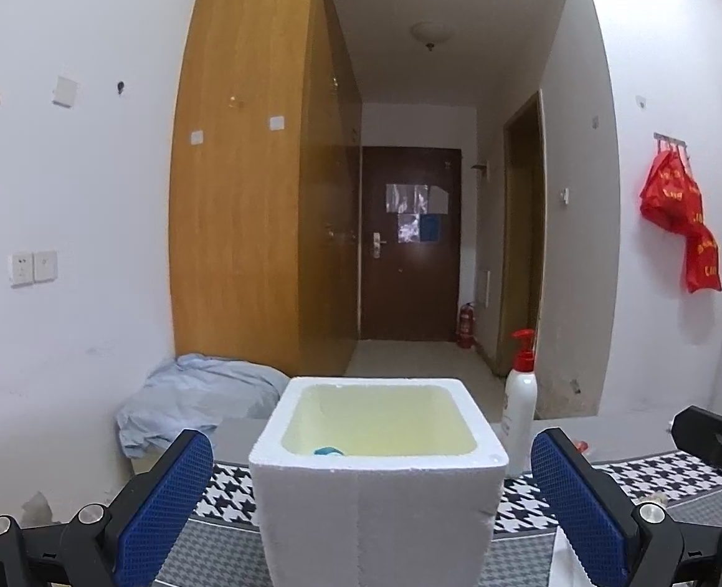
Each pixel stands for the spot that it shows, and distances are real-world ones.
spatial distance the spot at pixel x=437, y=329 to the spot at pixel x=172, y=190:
3.13 metres
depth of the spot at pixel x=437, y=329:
4.02 metres
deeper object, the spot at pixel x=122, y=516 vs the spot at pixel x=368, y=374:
the spot at pixel x=368, y=374
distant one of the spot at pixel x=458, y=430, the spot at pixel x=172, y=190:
the spot at pixel x=172, y=190
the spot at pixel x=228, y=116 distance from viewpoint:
1.42 metres
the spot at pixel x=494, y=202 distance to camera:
3.11 metres
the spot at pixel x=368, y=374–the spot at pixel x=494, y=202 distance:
1.81 metres
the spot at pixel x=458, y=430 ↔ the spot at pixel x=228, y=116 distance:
1.54 metres
